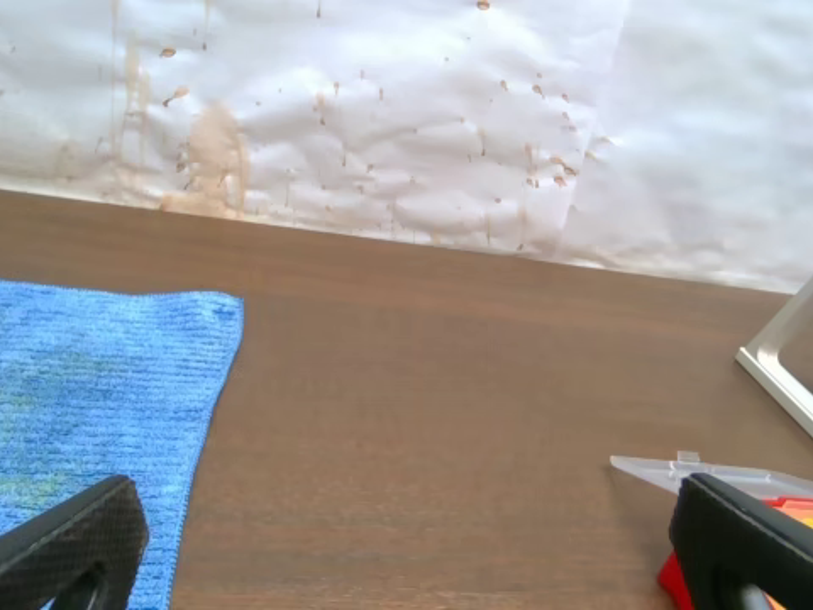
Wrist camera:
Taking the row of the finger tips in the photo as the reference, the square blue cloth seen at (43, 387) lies above it.
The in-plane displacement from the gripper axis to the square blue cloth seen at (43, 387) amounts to 23 cm to the left and 12 cm down.
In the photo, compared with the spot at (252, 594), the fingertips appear higher.
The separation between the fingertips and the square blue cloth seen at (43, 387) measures 32 cm.
